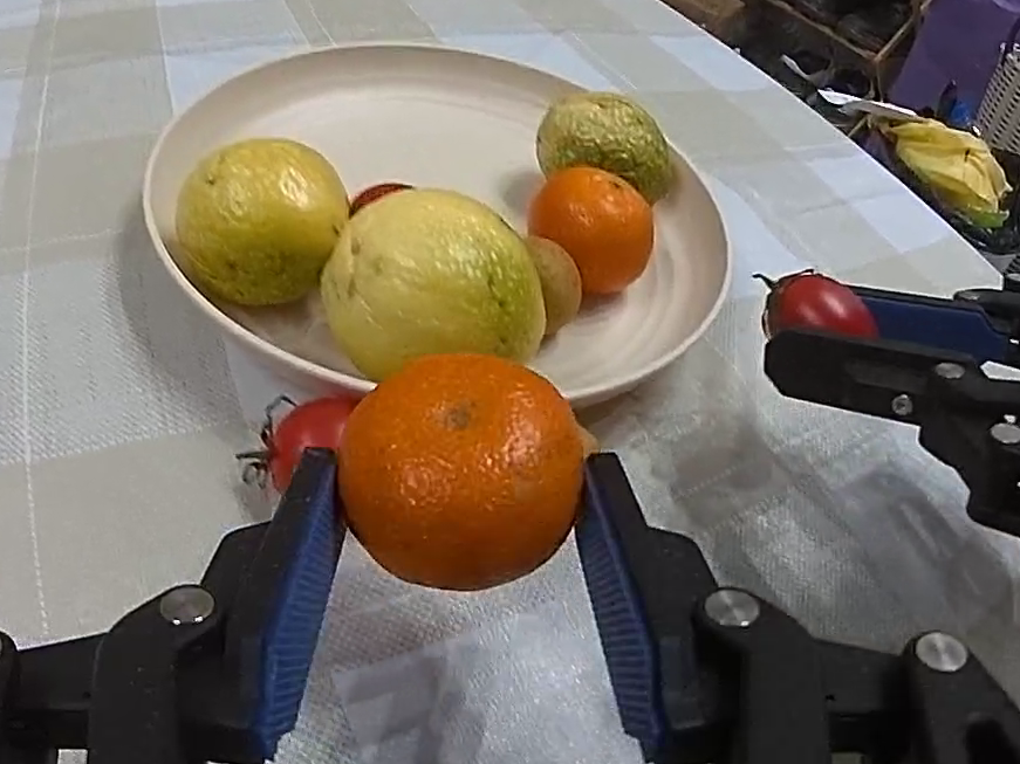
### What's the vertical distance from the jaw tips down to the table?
Approximately 45 mm

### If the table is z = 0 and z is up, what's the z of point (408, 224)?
Approximately 55 mm

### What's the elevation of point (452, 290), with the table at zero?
Approximately 49 mm

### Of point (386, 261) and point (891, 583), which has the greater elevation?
Point (386, 261)

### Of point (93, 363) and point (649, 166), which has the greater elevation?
Point (649, 166)

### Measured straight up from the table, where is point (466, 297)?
Approximately 48 mm

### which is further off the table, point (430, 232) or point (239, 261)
Point (430, 232)

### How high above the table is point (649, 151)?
Approximately 39 mm

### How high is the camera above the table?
Approximately 157 mm

